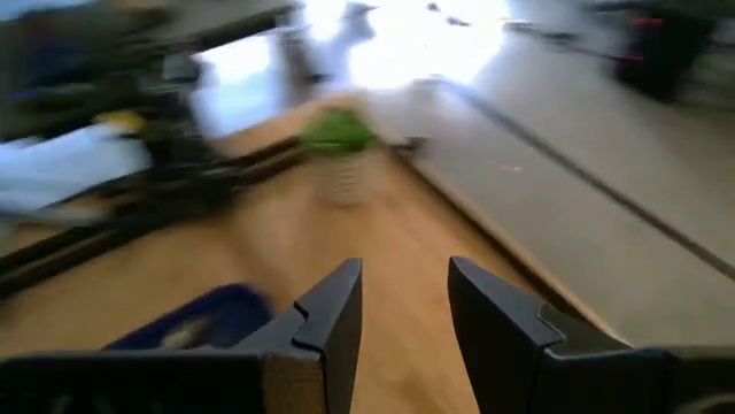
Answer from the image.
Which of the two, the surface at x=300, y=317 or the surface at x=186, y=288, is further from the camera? the surface at x=186, y=288
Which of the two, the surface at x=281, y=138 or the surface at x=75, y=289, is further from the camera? the surface at x=281, y=138
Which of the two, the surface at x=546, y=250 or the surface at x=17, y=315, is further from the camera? the surface at x=546, y=250
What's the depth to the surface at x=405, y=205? 73.9 centimetres
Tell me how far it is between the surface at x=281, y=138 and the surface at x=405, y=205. 33.8 centimetres
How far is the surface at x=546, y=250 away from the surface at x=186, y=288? 153.4 centimetres
